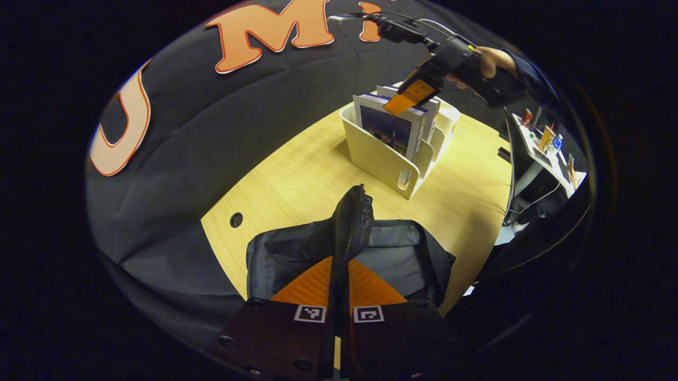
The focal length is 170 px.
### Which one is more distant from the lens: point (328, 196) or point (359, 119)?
point (328, 196)

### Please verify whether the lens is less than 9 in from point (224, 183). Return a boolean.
false

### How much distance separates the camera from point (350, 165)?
20.1 in

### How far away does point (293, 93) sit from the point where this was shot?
17.4 in

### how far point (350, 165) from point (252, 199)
13.3 in

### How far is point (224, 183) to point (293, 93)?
16.5 in

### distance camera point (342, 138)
22.9 in

